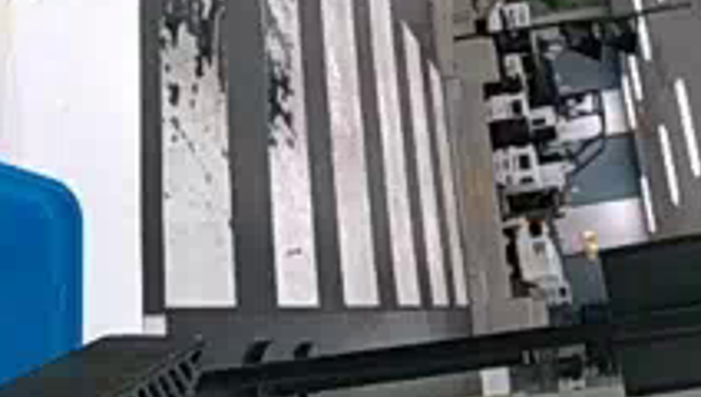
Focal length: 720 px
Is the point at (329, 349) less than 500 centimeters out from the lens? Yes.
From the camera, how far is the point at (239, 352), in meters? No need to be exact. 2.41 meters.
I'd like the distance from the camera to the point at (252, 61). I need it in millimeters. 2800 millimeters.
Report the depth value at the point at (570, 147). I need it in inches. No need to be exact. 322 inches.
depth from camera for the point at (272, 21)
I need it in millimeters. 3048 millimeters.
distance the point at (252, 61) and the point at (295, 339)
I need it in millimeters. 1067 millimeters.
